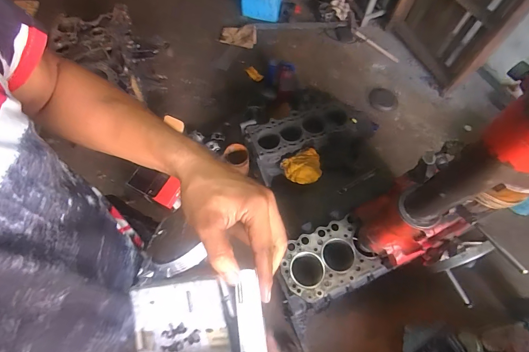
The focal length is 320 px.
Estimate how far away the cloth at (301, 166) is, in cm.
121.5
